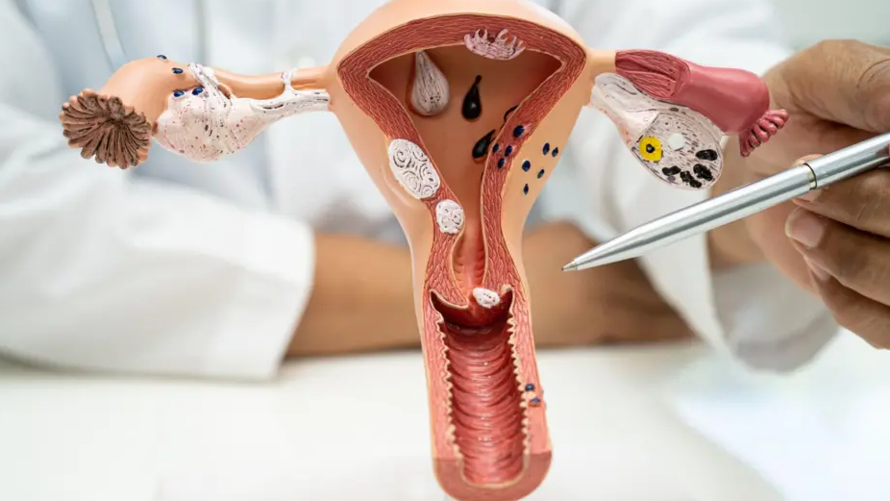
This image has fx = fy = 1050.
Kindly provide the distance between the white fibroid nodule at (428, 87) and the metal pen barrel at (703, 217). Tell me briefly.
Approximately 76 mm.

What distance separates point (130, 91) from point (799, 78)? Answer in a sentence.
I get 202 mm.

Can you tell me which is farther away, point (799, 78) or point (463, 427)? Tell me briefly.
Point (799, 78).

